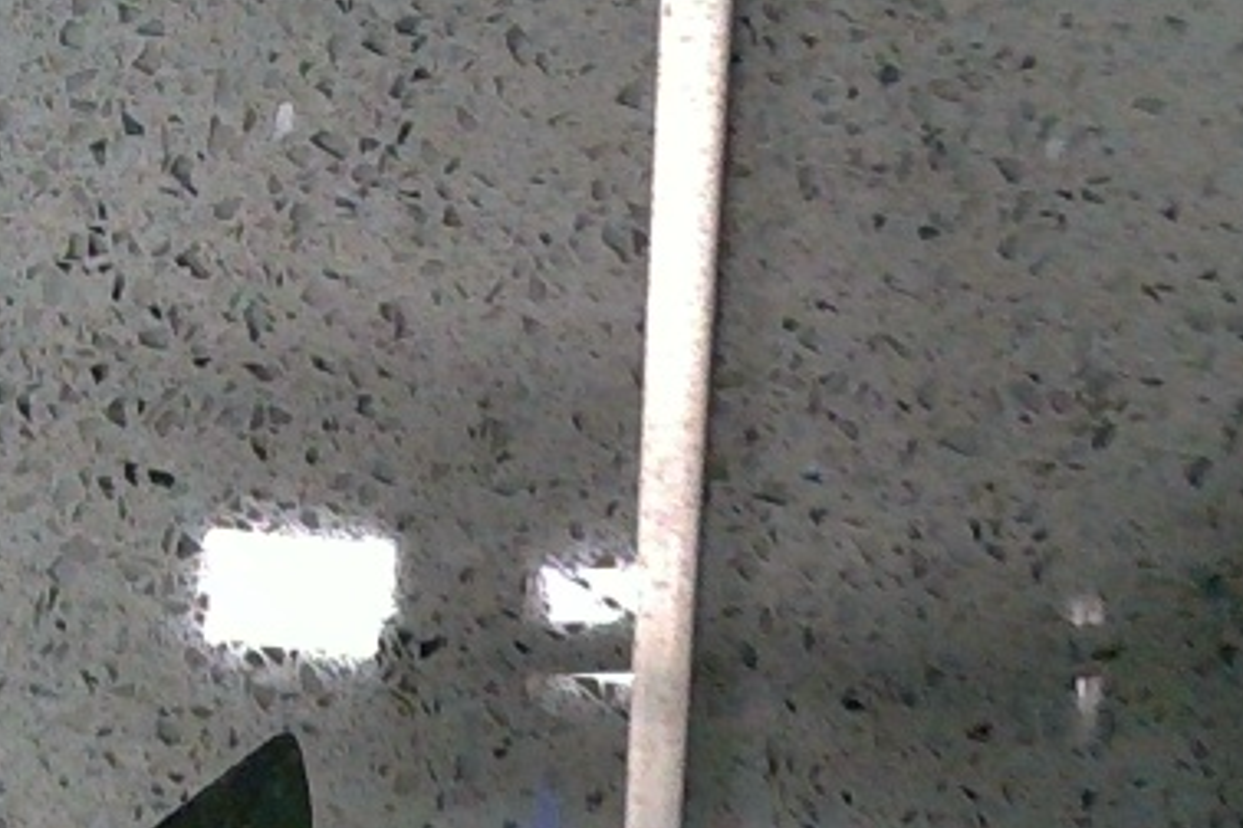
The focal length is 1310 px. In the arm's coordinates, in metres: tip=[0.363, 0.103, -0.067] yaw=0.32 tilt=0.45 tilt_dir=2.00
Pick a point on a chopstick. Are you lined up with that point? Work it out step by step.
Chopstick: pixel (679, 432)
Where the gripper would land: (811, 668)
Gap right in the picture ≈ -0.014 m
Gap up in the picture ≈ 0.025 m
Picture right, in the arm's axes = (cos(yaw), sin(yaw)) = (cos(0.32), sin(0.32)) = (0.949, 0.315)
Picture up, in the arm's axes = (-sin(yaw), cos(yaw)) = (-0.315, 0.949)
Move = gap right * picture right + gap up * picture up = -0.014 * (0.949, 0.315) + 0.025 * (-0.315, 0.949) = (-0.021, 0.019) m
Target = tip + move = (0.363, 0.103) + (-0.021, 0.019) = (0.342, 0.122) m
Distance to move = sqrt((-0.021)^2 + 0.019^2) = 0.028 m
Lined up (within 0.02 m)? 0.028 >= 0.02, so no
